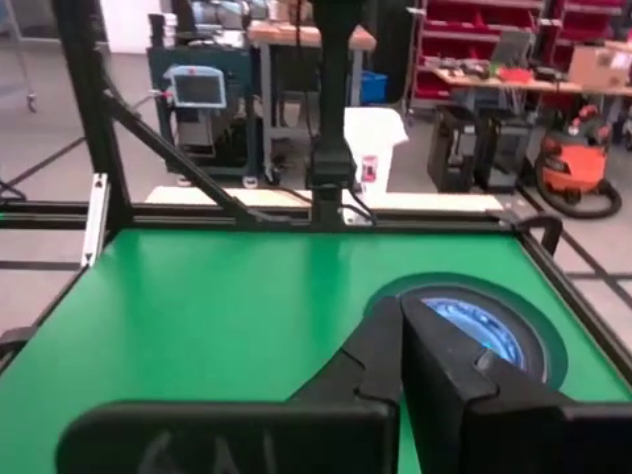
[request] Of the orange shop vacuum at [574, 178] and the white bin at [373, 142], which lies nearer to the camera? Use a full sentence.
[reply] Looking at the orange shop vacuum at [574, 178] and the white bin at [373, 142], what sits nearer the lens is the white bin.
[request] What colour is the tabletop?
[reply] Green
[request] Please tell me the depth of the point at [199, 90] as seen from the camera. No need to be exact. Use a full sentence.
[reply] Along the camera's viewing axis, the point at [199, 90] is 2.6 meters out.
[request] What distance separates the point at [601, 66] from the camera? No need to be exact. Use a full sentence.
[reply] The z-distance from the camera to the point at [601, 66] is 2.6 meters.
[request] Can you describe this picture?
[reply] A black gripper reaches over a green table with a round dark-rimmed dish on it, in a workshop with benches and shelves behind.
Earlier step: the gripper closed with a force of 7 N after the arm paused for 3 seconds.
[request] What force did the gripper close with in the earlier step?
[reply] The gripper closed with a force of 7 N.
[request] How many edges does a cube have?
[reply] Twelve edges
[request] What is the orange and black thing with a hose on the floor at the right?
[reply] It looks like a shop vacuum.
